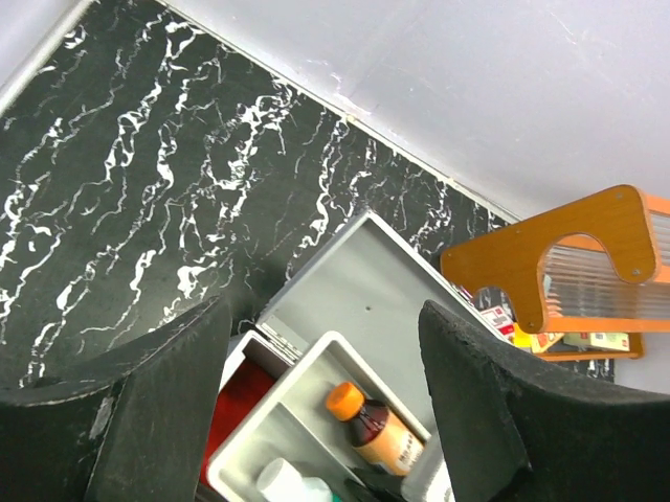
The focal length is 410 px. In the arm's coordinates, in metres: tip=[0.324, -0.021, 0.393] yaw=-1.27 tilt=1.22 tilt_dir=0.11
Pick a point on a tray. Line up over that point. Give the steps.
Tray: at (314, 361)
Spot straight below the gripper: (173, 355)
Error right in the image: about 0.092 m
Error up in the image: about -0.010 m
Image right, in the arm's axes = (cos(yaw), sin(yaw)) = (cos(-1.27), sin(-1.27)) = (0.296, -0.955)
Image up, in the arm's axes = (-sin(yaw), cos(yaw)) = (0.955, 0.296)
Move = error right * image right + error up * image up = 0.092 * (0.296, -0.955) + (-0.010) * (0.955, 0.296) = (0.018, -0.091) m
New position = tip + move = (0.324, -0.021) + (0.018, -0.091) = (0.342, -0.112) m
Distance to move = sqrt(0.018^2 + (-0.091)^2) = 0.093 m
Lined up before the move (within 0.02 m)? 0.093 >= 0.02, so no
